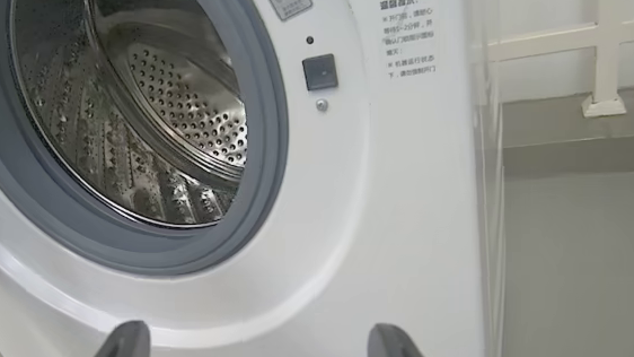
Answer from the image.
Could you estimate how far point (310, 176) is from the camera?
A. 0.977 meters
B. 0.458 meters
B. 0.458 meters
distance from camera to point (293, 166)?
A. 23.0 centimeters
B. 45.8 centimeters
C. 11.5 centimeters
B. 45.8 centimeters
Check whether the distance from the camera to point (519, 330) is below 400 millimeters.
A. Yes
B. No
B. No
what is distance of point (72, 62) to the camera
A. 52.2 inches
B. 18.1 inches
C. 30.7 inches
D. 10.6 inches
C. 30.7 inches
